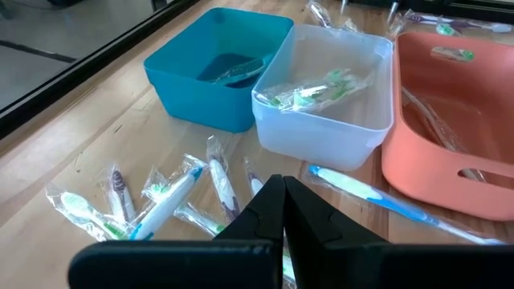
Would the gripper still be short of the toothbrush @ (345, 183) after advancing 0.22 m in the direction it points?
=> No
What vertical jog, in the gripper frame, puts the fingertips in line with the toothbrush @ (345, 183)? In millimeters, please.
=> Down 61 mm
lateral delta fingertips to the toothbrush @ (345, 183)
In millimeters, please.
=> Right 71 mm
